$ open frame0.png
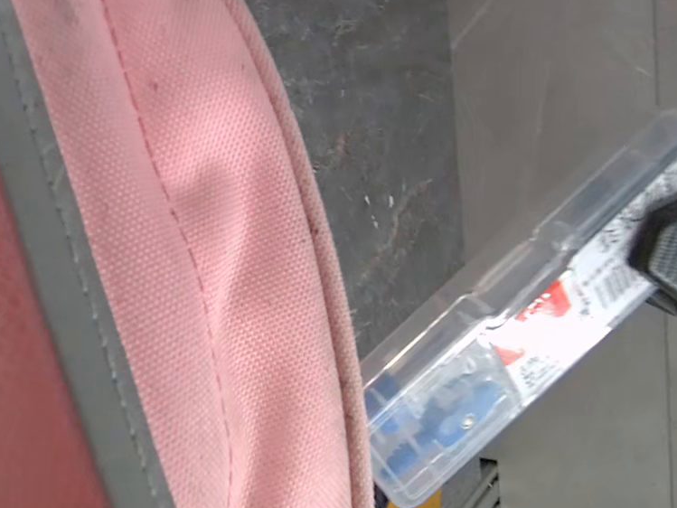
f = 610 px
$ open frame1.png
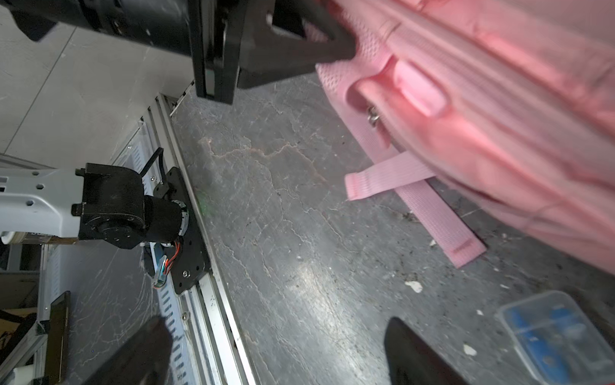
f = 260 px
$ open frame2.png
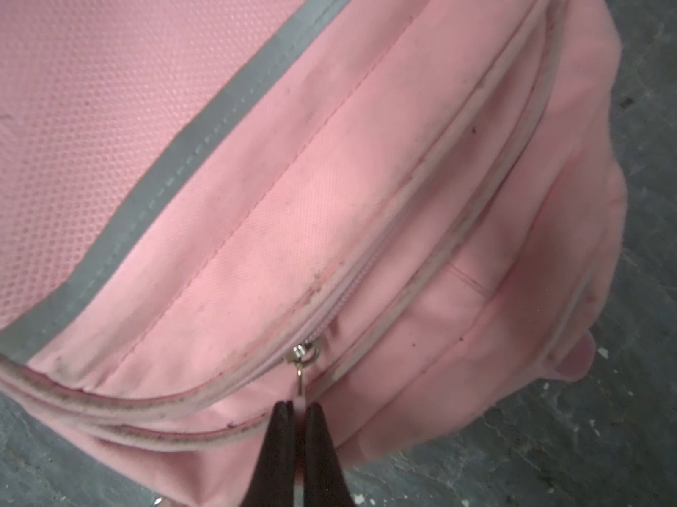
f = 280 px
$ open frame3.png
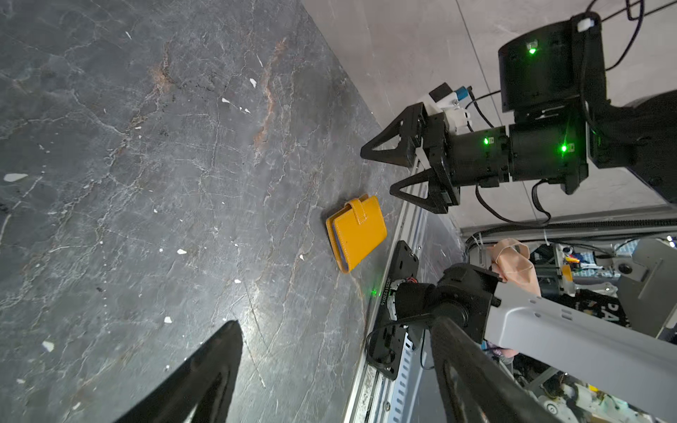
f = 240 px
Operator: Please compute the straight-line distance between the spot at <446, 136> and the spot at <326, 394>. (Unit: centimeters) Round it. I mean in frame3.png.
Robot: 31
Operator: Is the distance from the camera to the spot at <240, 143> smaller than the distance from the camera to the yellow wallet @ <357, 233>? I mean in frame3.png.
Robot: Yes.
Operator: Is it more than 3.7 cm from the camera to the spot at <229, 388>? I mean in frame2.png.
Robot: Yes.
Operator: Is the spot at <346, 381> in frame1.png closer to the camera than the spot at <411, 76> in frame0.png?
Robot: Yes.
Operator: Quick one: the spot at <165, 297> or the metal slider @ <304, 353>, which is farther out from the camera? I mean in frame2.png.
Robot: metal slider @ <304, 353>
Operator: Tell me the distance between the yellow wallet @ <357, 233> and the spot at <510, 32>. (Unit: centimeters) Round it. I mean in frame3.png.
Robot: 36
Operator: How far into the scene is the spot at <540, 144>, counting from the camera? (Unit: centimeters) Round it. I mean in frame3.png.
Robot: 22
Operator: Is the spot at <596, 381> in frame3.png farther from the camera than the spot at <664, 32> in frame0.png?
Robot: No.
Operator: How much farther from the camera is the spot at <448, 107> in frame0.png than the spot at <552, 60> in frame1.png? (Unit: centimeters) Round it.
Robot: 60
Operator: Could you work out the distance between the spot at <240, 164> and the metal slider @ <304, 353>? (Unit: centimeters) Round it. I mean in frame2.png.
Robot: 6
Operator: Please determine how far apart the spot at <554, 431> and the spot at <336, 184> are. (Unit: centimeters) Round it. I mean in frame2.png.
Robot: 19
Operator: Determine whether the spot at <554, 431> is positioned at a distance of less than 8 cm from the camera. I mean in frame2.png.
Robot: No.
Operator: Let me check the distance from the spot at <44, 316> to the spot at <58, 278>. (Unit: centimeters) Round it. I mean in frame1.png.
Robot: 9
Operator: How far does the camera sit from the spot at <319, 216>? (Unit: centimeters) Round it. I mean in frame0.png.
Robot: 12
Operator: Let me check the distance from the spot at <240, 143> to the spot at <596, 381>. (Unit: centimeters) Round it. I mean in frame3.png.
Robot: 42
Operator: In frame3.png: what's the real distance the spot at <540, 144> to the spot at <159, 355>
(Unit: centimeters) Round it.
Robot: 37
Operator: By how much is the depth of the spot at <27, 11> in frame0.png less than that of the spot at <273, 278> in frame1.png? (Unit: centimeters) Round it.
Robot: 22
